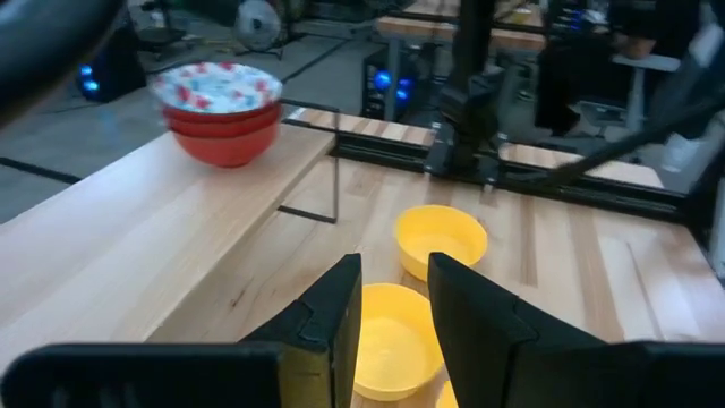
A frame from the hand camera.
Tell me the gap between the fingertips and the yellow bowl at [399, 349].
0.305 meters
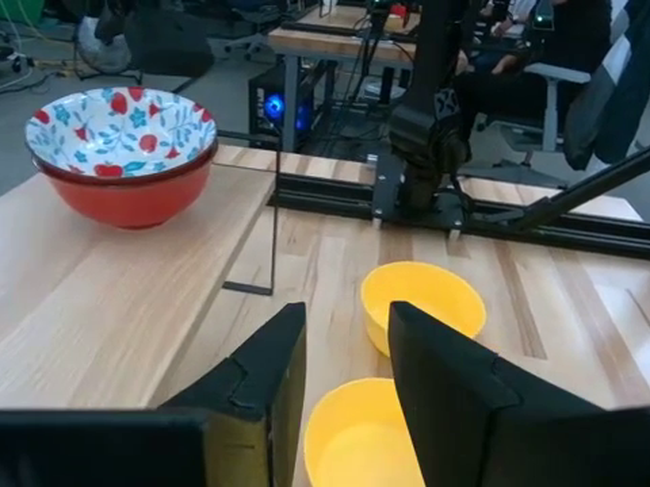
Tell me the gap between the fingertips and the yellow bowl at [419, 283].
0.380 meters
